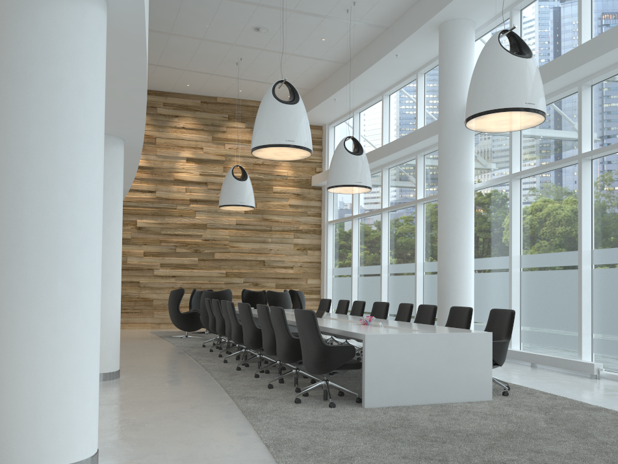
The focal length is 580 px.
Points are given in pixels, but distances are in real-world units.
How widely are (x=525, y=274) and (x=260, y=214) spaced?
8936 mm

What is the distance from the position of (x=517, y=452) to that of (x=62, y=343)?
127 inches

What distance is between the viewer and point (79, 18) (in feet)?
12.0

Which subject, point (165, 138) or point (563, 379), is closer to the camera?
point (563, 379)

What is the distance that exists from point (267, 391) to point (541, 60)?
716 centimetres

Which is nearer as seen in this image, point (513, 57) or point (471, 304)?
point (513, 57)

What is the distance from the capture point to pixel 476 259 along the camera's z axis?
11.2 m

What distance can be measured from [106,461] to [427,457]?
2218mm

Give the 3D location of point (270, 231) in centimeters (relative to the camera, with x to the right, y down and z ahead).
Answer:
(-114, -1, 1712)

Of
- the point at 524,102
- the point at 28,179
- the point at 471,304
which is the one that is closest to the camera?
the point at 28,179

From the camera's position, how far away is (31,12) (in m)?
3.55

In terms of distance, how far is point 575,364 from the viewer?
8.11m

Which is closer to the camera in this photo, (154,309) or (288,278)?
(154,309)

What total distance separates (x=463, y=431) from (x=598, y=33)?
6.65 metres

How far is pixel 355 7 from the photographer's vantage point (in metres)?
11.7

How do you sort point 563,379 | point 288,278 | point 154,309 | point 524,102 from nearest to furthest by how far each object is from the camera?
point 524,102 < point 563,379 < point 154,309 < point 288,278

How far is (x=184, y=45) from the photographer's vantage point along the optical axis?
44.2ft

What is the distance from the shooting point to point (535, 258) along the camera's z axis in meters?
9.60

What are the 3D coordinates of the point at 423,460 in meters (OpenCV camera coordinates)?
(0.79, 1.57, 3.89)

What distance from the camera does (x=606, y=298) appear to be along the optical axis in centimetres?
814

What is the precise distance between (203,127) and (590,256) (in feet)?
37.6

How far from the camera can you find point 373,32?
1275cm

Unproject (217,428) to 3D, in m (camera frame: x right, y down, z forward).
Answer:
(-0.77, 1.65, 4.74)
